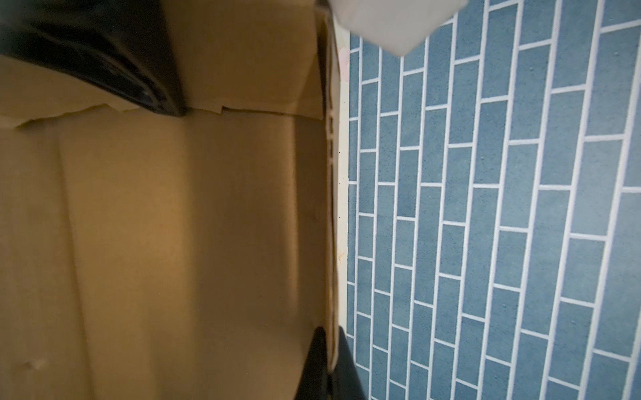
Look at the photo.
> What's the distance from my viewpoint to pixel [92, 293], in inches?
The depth is 5.4 in.
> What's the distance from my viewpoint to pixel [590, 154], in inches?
The depth is 12.1 in.
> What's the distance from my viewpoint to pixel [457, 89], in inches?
The depth is 14.9 in.
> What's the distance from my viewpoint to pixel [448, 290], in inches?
The depth is 16.5 in.
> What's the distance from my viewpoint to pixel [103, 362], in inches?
The depth is 5.7 in.
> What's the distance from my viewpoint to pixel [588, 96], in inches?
The depth is 11.9 in.
